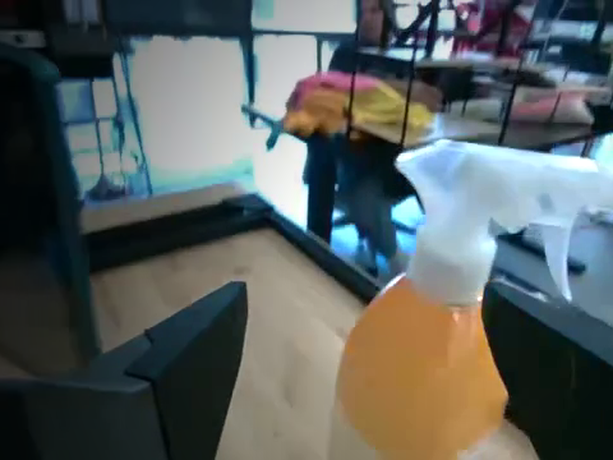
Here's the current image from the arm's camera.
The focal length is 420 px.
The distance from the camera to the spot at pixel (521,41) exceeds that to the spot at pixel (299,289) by 57.6 cm.
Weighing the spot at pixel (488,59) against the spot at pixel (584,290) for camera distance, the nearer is the spot at pixel (488,59).
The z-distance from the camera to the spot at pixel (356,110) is 114.3 cm.
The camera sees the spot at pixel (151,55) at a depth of 281.7 cm.
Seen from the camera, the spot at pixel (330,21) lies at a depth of 330.2 cm.
